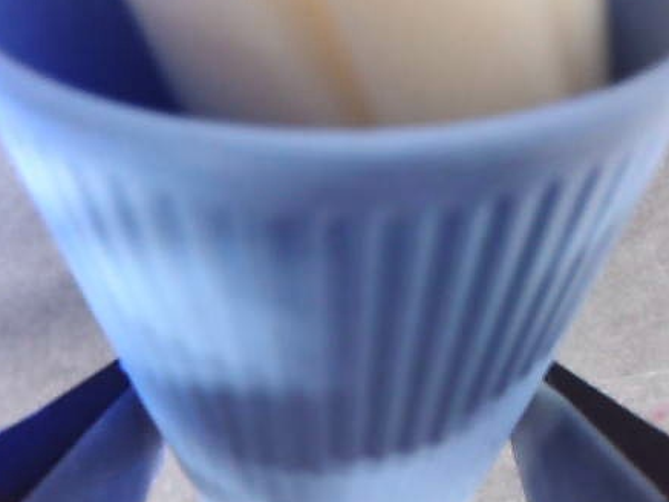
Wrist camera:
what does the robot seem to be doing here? probably picking up or moving a cup
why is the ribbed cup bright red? it isn't red, the ribbed cup is light blue.
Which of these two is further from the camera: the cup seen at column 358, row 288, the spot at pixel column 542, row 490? The spot at pixel column 542, row 490.
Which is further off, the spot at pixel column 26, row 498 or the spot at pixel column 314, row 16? The spot at pixel column 314, row 16.
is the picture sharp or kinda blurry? it's pretty blurry, with soft edges all over.
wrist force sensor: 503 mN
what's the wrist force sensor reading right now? the wrist force sensor reads 503 mN.
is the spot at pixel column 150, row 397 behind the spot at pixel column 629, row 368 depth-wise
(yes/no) No.
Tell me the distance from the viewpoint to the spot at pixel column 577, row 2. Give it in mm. About 90 millimeters.
